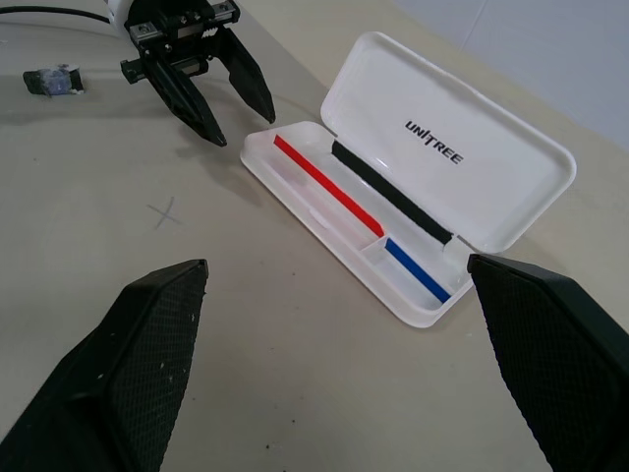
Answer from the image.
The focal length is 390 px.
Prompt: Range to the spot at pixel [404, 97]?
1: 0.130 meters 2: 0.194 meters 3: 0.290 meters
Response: 3

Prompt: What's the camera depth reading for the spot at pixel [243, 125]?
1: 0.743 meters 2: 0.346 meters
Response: 2

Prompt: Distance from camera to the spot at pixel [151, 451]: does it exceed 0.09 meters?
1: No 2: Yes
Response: 1

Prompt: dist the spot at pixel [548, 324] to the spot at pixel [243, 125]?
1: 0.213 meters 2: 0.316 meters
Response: 2

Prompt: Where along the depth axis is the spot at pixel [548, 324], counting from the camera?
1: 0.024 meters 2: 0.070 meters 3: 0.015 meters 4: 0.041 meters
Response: 2

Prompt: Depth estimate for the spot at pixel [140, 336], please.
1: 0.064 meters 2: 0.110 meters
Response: 1

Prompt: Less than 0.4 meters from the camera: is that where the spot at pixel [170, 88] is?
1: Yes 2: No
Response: 1

